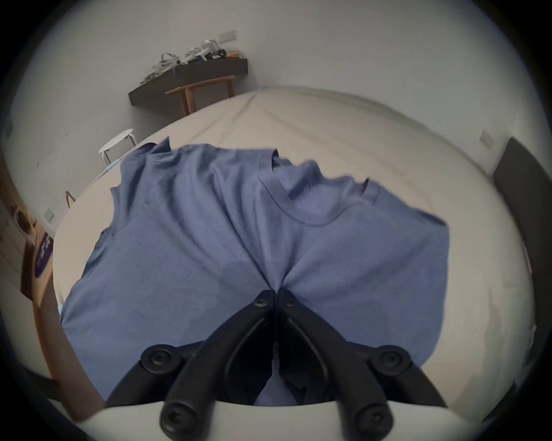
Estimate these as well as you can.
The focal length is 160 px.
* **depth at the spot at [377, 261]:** 13.1 cm
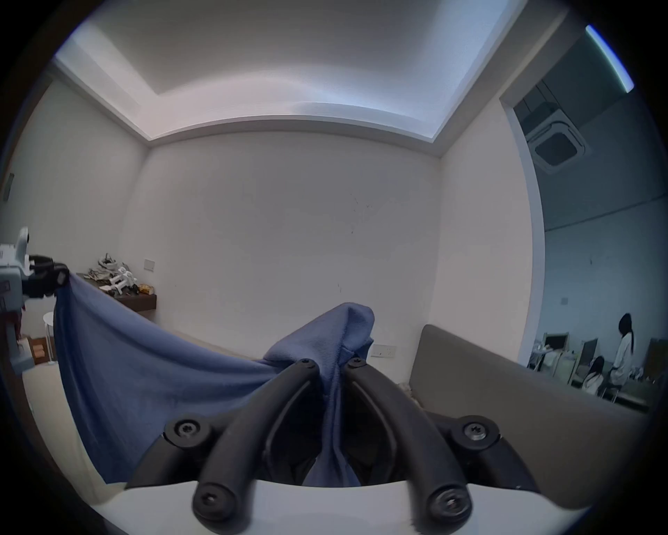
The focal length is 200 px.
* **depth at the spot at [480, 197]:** 87.7 cm
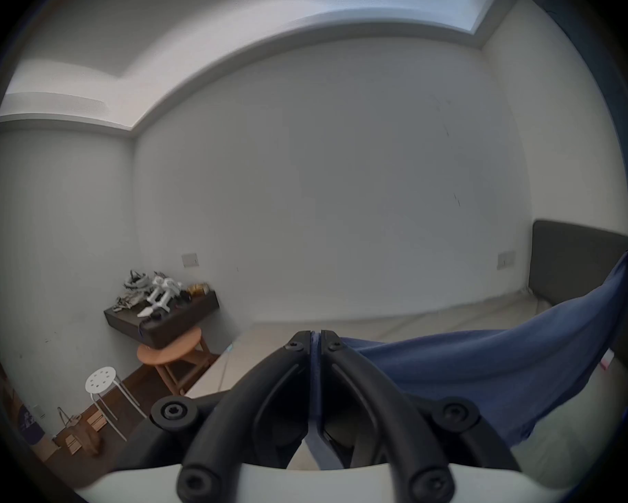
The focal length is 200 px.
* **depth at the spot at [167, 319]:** 86.3 cm
